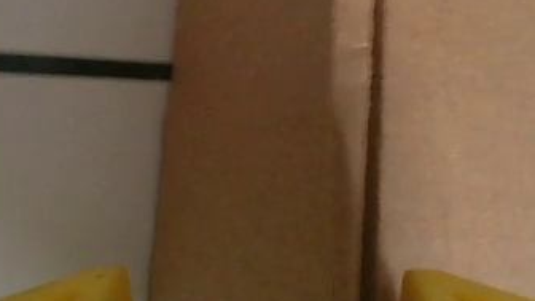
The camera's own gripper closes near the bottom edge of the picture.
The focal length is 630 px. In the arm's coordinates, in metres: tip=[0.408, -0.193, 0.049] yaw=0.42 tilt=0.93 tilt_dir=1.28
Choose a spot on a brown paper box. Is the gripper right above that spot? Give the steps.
Brown paper box: pixel (419, 86)
Where the gripper would land: (264, 299)
Gap right in the image ≈ 0.021 m
Gap up in the image ≈ 0.033 m
Image right, in the arm's axes = (cos(yaw), sin(yaw)) = (cos(0.42), sin(0.42)) = (0.913, 0.408)
Image up, in the arm's axes = (-sin(yaw), cos(yaw)) = (-0.408, 0.913)
Move = gap right × image right + gap up × image up = 0.021 × (0.913, 0.408) + 0.033 × (-0.408, 0.913) = (0.006, 0.039) m
New position = tip + move = (0.408, -0.193) + (0.006, 0.039) = (0.414, -0.154) m
Distance to move = √(0.006² + 0.039²) = 0.039 m
Lined up (within 0.02 m)? 0.039 ≥ 0.02, so no
